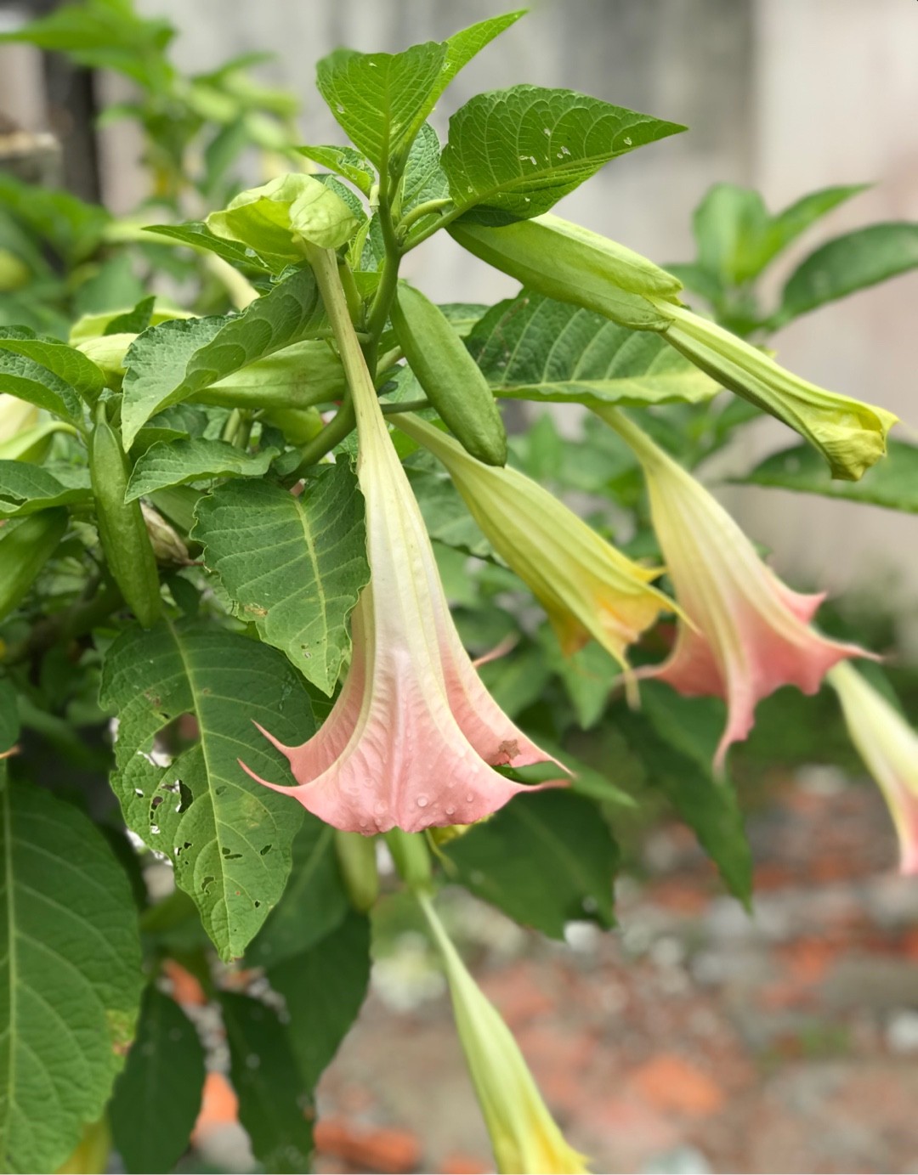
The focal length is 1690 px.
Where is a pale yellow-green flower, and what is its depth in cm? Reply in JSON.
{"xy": [552, 550], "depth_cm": 77.4}
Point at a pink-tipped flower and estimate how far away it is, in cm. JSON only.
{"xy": [401, 672], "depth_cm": 65.3}
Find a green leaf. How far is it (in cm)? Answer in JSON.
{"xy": [208, 773], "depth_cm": 70.8}
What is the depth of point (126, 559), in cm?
72.0
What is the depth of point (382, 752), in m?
0.644
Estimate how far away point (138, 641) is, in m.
0.755
